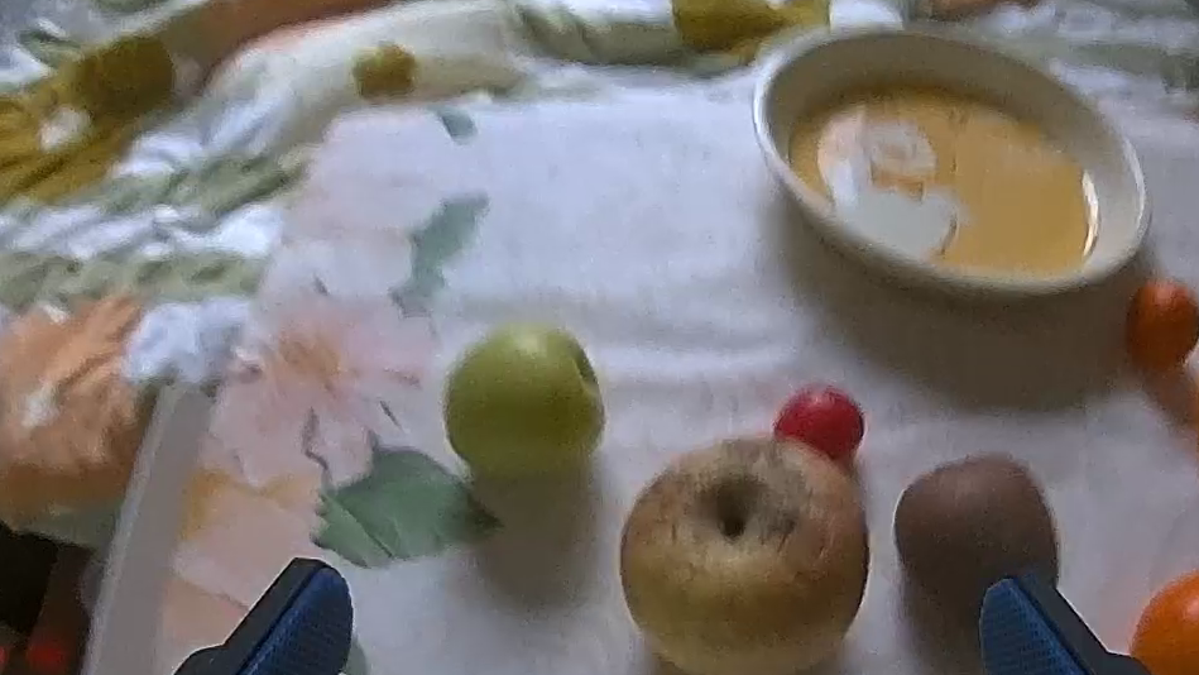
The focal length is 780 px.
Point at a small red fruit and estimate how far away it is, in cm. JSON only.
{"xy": [821, 421], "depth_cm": 26.3}
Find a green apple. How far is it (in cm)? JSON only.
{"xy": [524, 400], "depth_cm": 24.3}
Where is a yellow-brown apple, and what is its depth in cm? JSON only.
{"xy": [742, 560], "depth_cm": 19.5}
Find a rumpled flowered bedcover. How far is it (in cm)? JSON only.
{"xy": [44, 185], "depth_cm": 65.2}
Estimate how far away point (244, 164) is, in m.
0.66
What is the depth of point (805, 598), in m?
0.19
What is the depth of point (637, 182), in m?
0.37
